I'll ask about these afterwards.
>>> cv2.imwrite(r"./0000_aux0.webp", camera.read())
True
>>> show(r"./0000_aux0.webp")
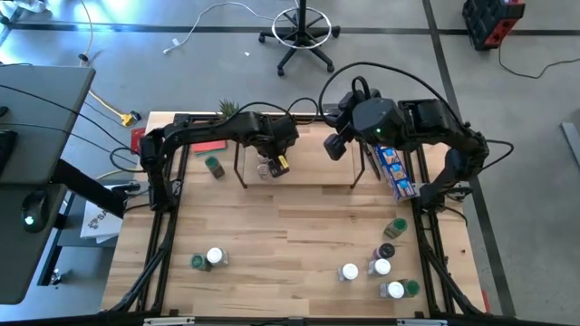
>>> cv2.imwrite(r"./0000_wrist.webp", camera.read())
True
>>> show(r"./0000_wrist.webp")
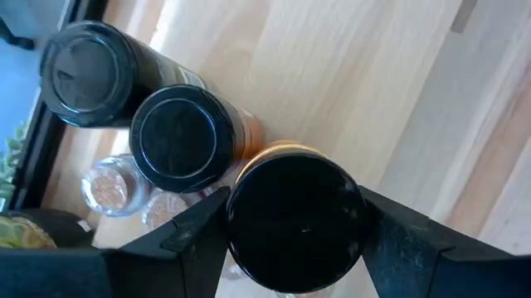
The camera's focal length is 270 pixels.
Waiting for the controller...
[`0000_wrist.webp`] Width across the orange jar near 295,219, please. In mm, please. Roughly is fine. 46
